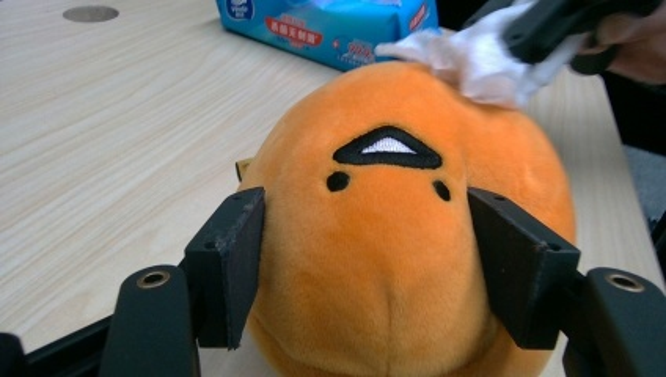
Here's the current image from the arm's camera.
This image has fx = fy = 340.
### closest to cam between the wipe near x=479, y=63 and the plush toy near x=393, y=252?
the plush toy

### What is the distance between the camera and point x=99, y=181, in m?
0.193 m

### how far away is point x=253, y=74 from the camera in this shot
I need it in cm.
29.8 cm

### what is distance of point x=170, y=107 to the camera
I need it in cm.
25.1 cm

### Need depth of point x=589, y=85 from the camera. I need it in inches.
14.7 in

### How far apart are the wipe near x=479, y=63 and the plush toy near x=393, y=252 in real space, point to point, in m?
0.069 m

